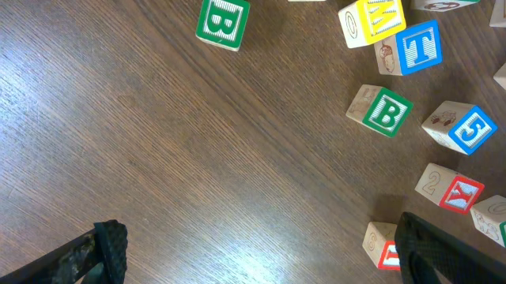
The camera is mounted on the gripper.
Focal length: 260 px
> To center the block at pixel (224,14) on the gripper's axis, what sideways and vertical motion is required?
Left by 1.9 cm; up by 7.4 cm.
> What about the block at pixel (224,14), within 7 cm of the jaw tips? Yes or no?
No.
